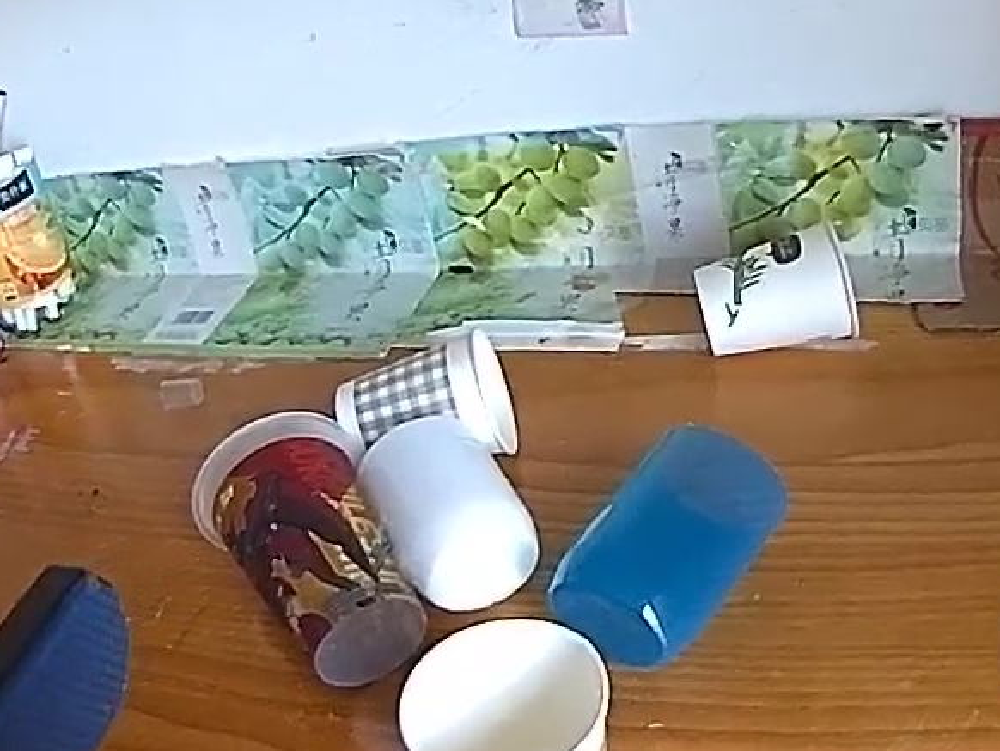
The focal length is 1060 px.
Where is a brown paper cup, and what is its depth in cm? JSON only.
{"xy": [509, 741], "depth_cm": 36.0}
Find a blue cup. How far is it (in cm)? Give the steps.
Location: (672, 564)
Edge pixels: (606, 499), (729, 596)
Span in the image = √((729 − 606)² + (596 − 499)²) = 157 px
Actual span ≈ 6.9 cm
Distance = focal length × actual span / span in the image = 1060 × 6.9 / 157 = 46.6 cm
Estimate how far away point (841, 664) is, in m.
0.420
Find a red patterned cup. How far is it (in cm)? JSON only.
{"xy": [310, 542], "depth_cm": 44.5}
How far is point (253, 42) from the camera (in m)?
0.713
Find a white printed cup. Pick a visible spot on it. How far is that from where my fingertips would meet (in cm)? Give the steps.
Where the fingertips would meet: pixel (581, 554), depth ≈ 12.9 cm
White printed cup: pixel (775, 289), depth ≈ 59.1 cm
Ahead = object depth − fingertip depth = 59.1 − 12.9 = 46.2 cm
Right of the fingertips ≈ 11.3 cm
Down from the fingertips ≈ -2.1 cm
Distance = √(ahead² + right² + down²) = √(46.2² + 11.3² + (-2.1)²) = 47.6 cm
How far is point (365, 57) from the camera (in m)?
0.701
